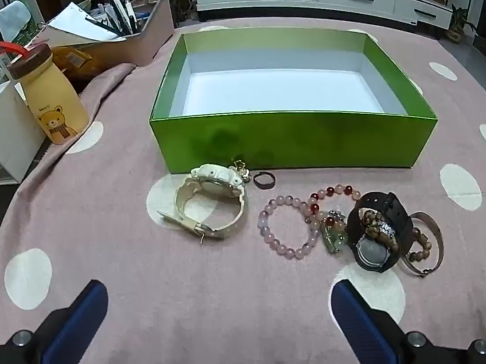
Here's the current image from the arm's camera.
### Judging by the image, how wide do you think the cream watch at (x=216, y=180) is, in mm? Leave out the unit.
61

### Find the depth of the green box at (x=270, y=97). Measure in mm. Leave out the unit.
330

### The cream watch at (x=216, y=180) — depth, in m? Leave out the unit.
0.226

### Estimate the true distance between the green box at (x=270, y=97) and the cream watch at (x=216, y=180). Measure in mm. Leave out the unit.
172

